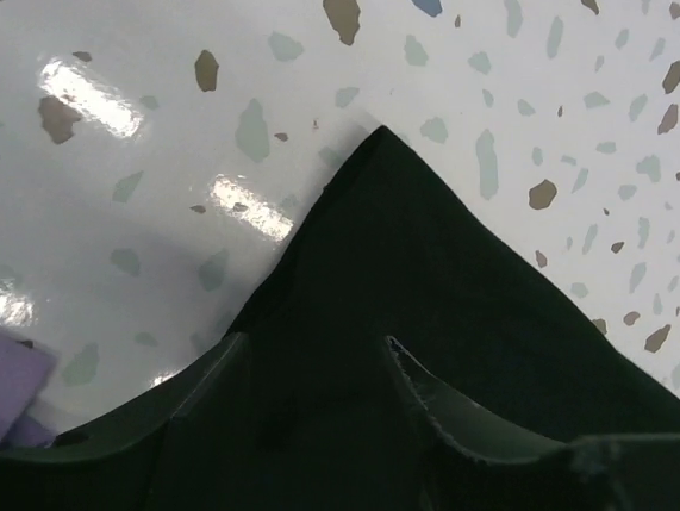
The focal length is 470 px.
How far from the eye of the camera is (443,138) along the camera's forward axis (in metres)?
0.208

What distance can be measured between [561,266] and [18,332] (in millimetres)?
246

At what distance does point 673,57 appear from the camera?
0.259 m

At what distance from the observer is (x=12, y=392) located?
0.144 metres

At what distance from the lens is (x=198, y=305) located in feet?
0.575

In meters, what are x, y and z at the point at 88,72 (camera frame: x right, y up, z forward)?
(-0.082, 0.060, 0.152)

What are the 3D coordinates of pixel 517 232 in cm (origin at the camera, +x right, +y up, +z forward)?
(8.9, 1.1, 23.2)

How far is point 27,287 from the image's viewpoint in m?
0.152

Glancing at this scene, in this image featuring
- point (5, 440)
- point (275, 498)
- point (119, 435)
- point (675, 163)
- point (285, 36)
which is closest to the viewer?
point (119, 435)

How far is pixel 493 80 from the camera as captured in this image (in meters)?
0.214

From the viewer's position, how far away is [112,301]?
0.163 metres

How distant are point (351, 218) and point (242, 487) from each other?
124 mm

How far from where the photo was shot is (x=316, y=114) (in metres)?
0.184

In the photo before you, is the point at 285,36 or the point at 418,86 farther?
the point at 418,86

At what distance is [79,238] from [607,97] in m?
0.257

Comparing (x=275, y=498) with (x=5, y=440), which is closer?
(x=5, y=440)

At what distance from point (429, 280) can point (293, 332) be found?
0.066m

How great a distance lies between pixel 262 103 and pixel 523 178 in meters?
0.132

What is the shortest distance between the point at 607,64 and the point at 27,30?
25.6 cm

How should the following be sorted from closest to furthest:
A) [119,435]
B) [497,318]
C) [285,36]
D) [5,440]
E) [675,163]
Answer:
[119,435] → [5,440] → [285,36] → [497,318] → [675,163]

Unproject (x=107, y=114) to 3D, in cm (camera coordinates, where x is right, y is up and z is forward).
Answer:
(-7.8, 4.7, 15.5)

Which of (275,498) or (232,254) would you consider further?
(275,498)

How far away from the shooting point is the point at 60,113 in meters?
0.150
